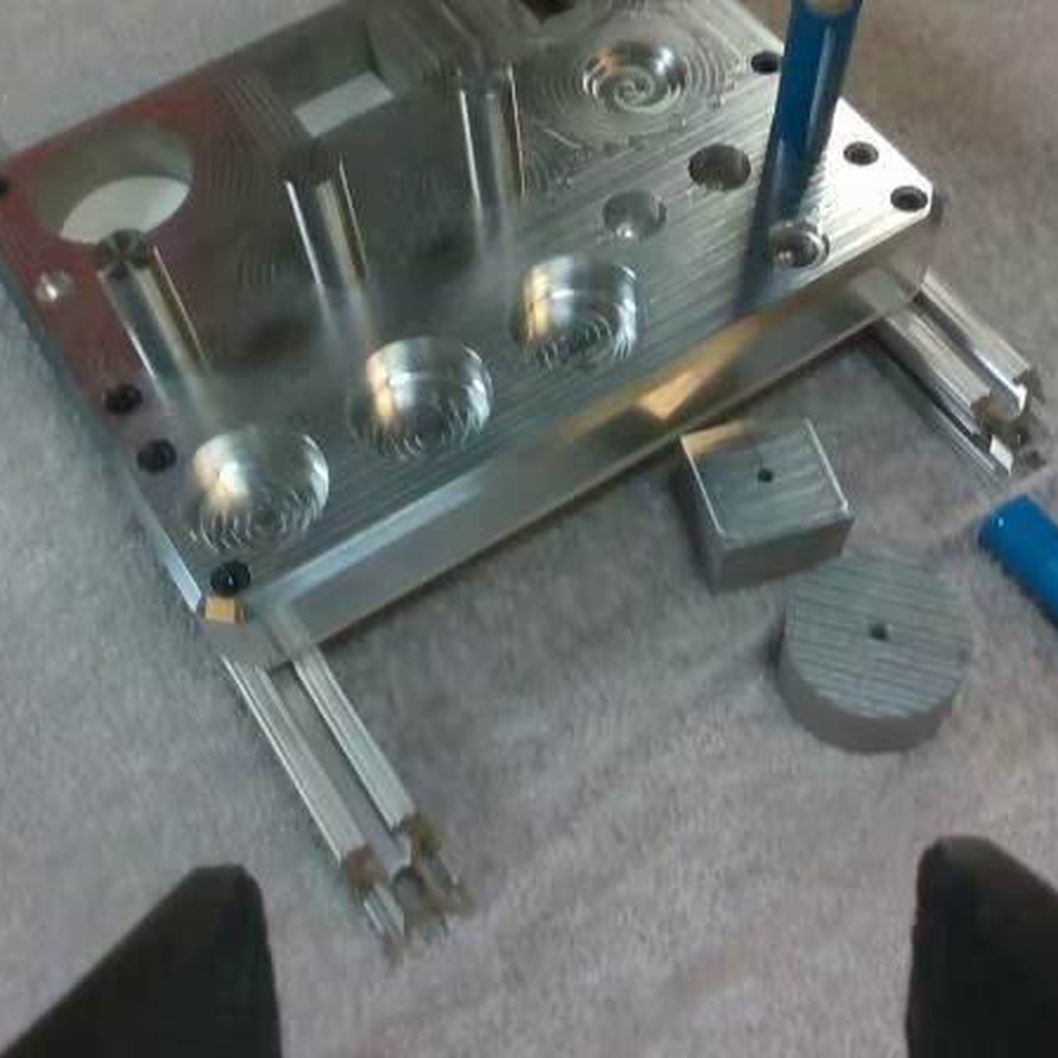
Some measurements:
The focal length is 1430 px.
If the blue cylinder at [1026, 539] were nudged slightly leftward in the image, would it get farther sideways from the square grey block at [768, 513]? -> no
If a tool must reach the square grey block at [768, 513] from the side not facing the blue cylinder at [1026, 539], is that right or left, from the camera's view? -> left
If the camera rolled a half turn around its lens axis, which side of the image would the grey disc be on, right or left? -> left
